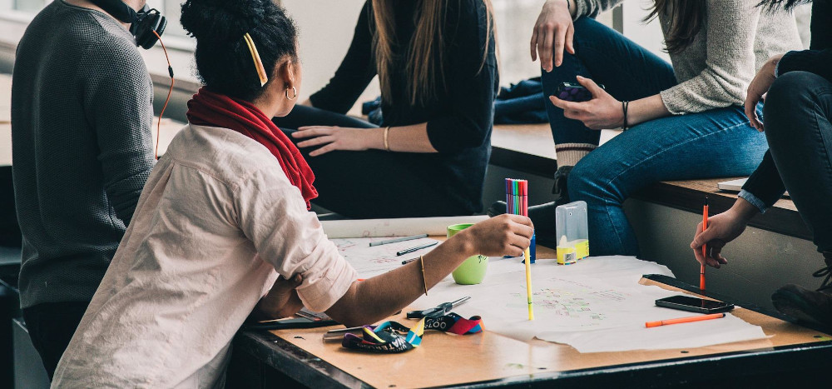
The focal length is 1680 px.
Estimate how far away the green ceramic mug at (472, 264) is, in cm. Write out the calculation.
Opposite edges: (464, 223), (472, 285)
Physical span across the line of sight ≈ 10.8 cm
Span in pixels = √((472 − 464)² + (285 − 223)²) = 63 px
Depth = focal length × physical span / span in pixels = 1680 × 10.8 / 63 = 288.0 cm
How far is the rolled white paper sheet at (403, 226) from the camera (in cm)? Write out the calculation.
Opposite edges: (321, 224), (486, 219)
Physical span across the line of sight ≈ 33.1 cm
Span in pixels = √((486 − 321)² + (224 − 219)²) = 165 px
Depth = focal length × physical span / span in pixels = 1680 × 33.1 / 165 = 337.0 cm
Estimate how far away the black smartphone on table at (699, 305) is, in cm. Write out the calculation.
Opposite edges: (657, 299), (732, 310)
Physical span across the line of sight ≈ 12.2 cm
Span in pixels = √((732 − 657)² + (310 − 299)²) = 76 px
Depth = focal length × physical span / span in pixels = 1680 × 12.2 / 76 = 269.7 cm
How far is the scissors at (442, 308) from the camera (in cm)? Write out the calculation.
Opposite edges: (406, 316), (471, 298)
Physical span across the line of sight ≈ 11.0 cm
Span in pixels = √((471 − 406)² + (316 − 298)²) = 67 px
Depth = focal length × physical span / span in pixels = 1680 × 11.0 / 67 = 275.8 cm
